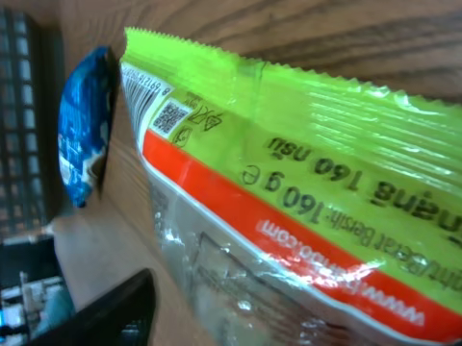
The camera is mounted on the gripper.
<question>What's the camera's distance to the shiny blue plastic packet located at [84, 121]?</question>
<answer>0.303 metres</answer>
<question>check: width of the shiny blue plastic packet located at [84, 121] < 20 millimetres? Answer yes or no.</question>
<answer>no</answer>
